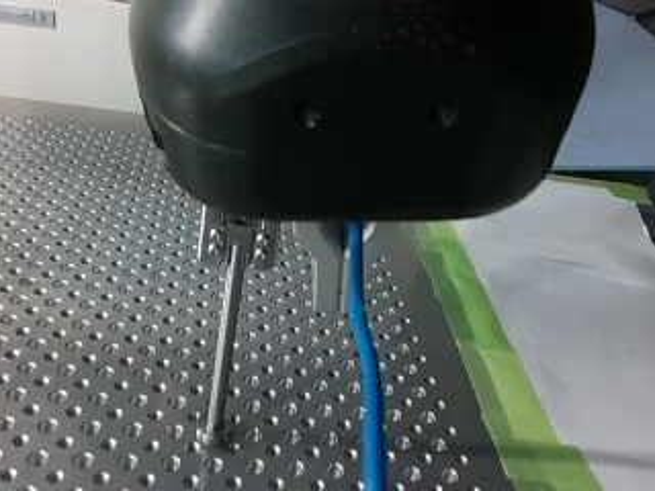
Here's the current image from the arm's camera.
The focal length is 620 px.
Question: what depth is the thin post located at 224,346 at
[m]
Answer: 0.279 m

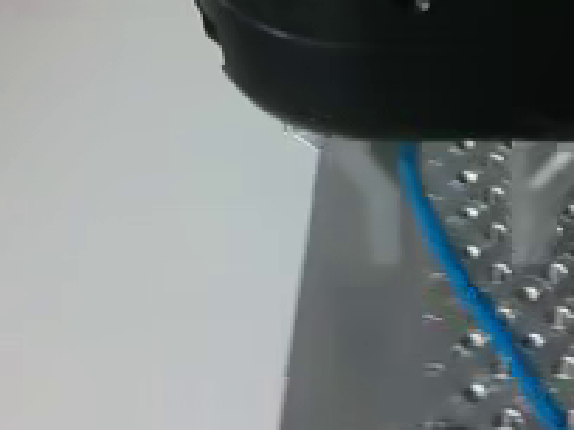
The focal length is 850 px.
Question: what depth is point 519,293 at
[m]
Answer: 0.294 m

